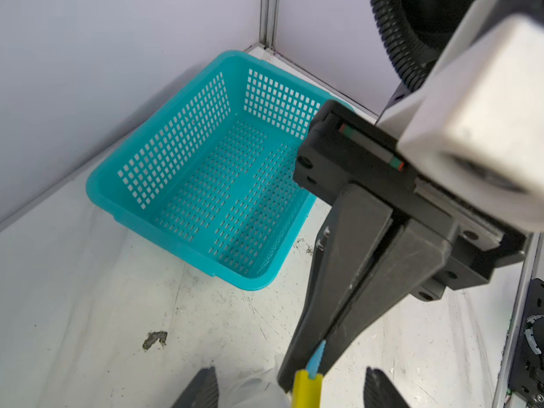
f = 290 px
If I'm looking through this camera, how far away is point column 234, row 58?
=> 54.4 cm
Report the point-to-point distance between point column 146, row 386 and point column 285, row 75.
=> 48.6 cm
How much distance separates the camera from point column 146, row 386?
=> 37.2 cm
